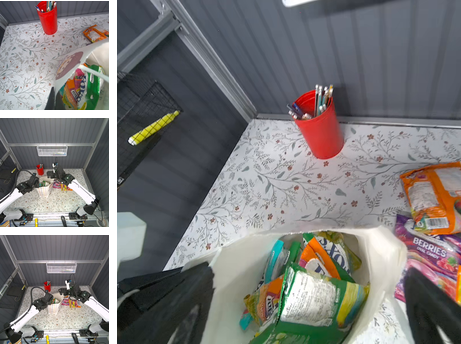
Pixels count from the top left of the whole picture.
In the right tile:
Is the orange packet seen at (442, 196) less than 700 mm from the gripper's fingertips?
yep
